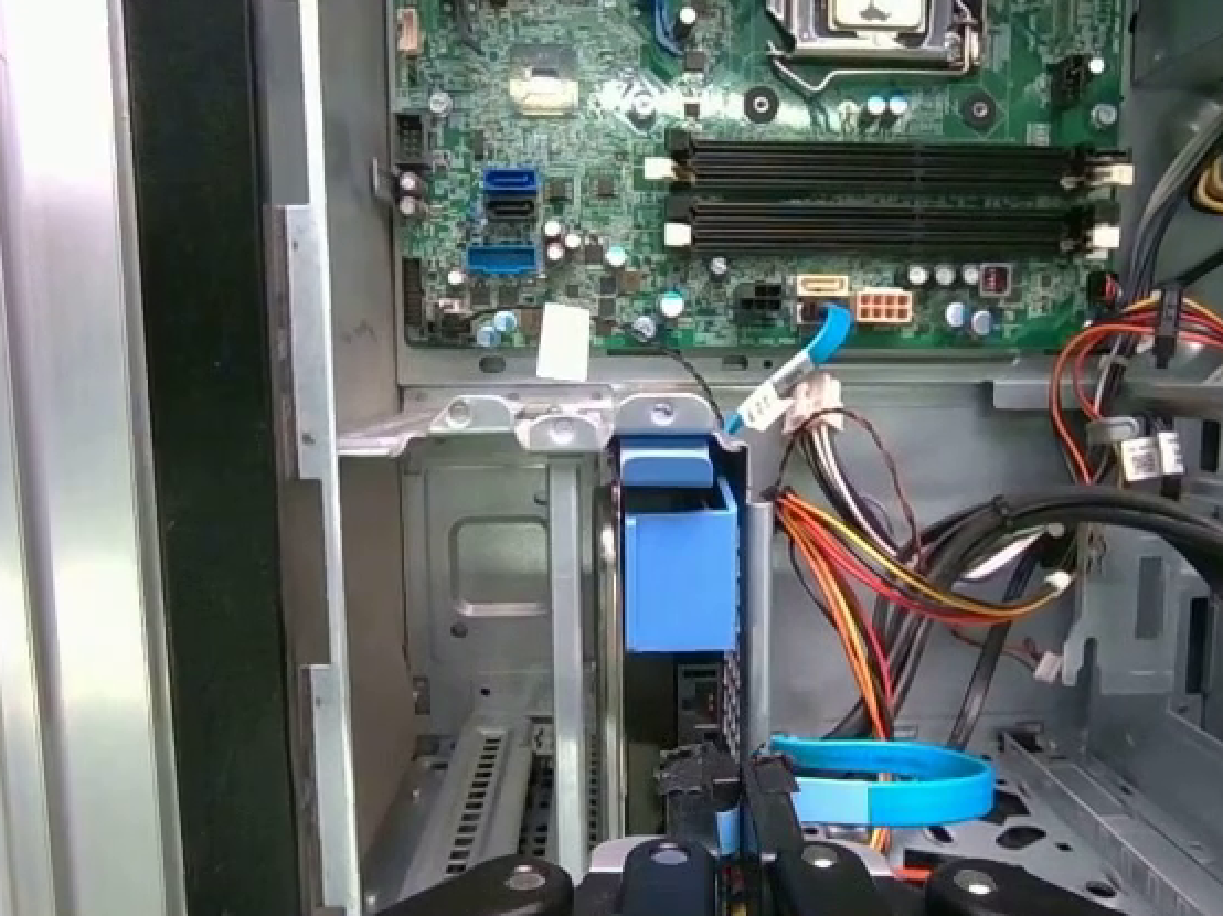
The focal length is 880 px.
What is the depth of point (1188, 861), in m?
0.256
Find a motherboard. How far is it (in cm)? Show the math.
Pixel: (700, 131)
Edge pixels: (394, 134), (1118, 134)
Size in the image = 1118 - 394 = 724 px
Real size ~ 24.7 cm
Distance from the camera = focal length * real size / size in the image = 880 * 24.7 / 724 = 30.0 cm
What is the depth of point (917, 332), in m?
0.305
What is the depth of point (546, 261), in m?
0.292
